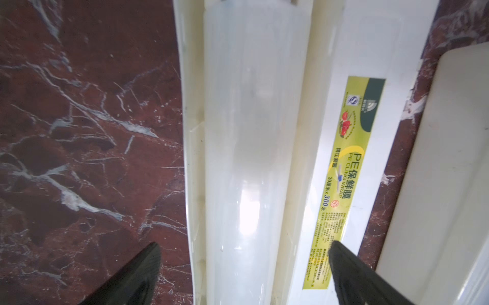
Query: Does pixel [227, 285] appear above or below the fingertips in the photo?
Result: below
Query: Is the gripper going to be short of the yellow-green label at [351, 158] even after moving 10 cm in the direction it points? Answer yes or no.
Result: no
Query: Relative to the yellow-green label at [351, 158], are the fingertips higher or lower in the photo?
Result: lower
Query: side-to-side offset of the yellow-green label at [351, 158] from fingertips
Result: 94 mm right
